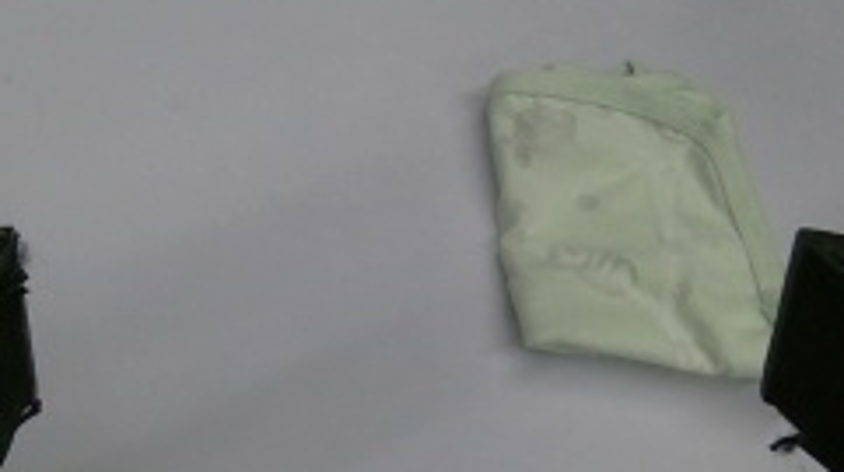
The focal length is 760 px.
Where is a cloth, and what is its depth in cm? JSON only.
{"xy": [625, 218], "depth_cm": 29.8}
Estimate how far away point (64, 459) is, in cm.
22.8
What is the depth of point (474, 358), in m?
0.273
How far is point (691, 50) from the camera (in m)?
0.374
